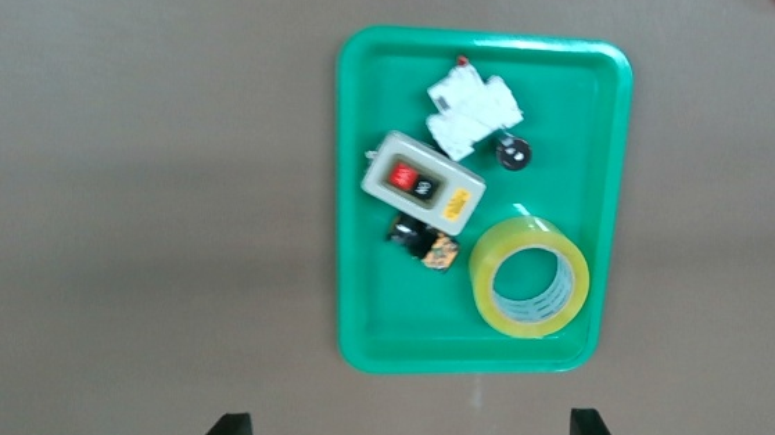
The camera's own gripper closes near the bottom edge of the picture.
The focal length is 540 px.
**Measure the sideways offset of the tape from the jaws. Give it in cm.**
The left/right gap between the gripper fingers and the tape measures 9.8 centimetres right.

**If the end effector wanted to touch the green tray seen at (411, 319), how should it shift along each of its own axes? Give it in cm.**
Measured from the fingertips in the end effector's frame, the green tray seen at (411, 319) lies 2.9 centimetres left, 7.7 centimetres down and 38.8 centimetres forward.

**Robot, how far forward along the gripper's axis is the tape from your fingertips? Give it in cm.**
The forward distance from the fingertips along the gripper's pointing direction to the tape is 36.4 centimetres.

